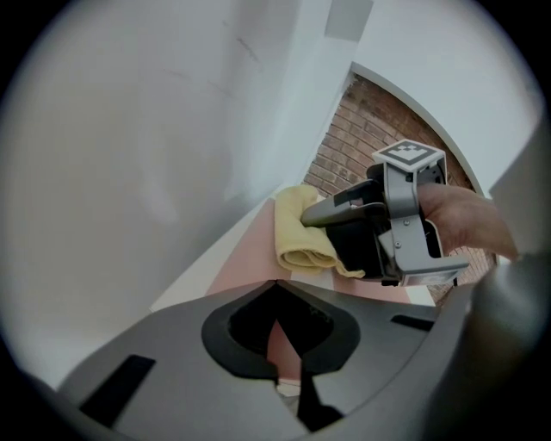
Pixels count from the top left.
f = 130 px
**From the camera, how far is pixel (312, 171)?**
71.8 cm.

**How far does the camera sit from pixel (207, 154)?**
21.1 cm.

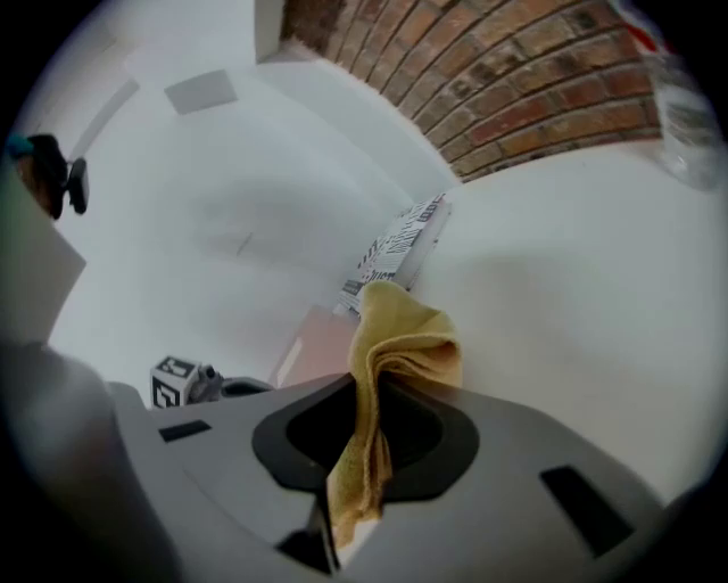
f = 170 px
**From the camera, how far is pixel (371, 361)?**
9.9 cm.

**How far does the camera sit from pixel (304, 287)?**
50.9 cm.

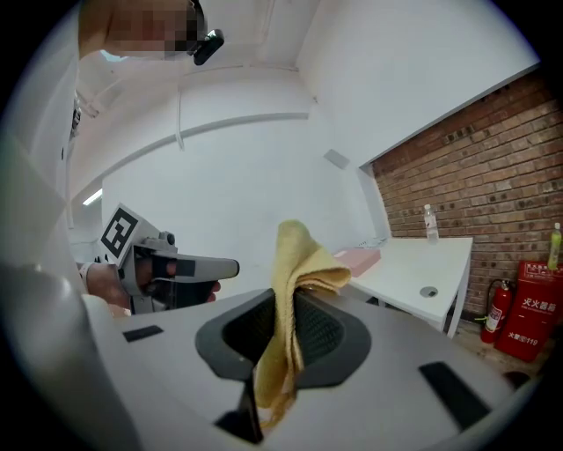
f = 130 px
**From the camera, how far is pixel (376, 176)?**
106.8 cm.

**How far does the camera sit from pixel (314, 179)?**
113.2 cm.

